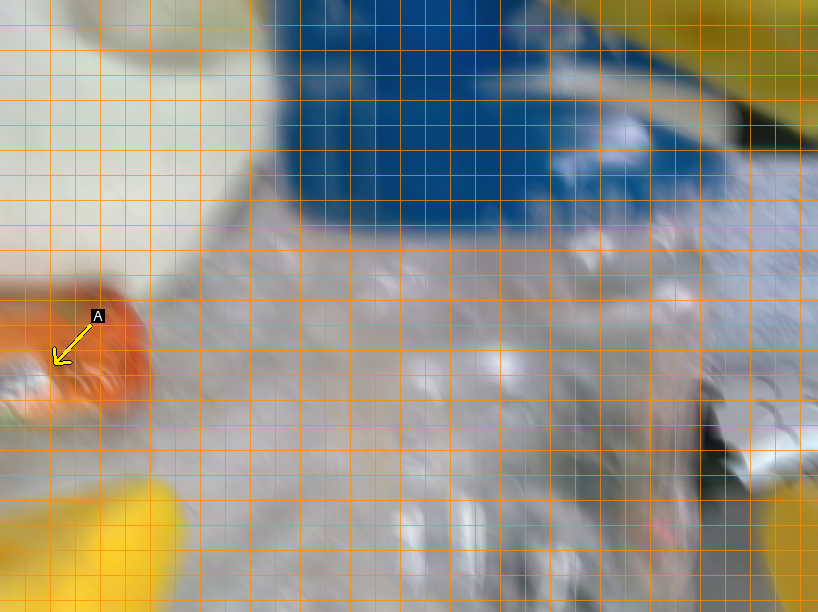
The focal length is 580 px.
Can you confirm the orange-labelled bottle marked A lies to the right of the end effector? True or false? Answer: false
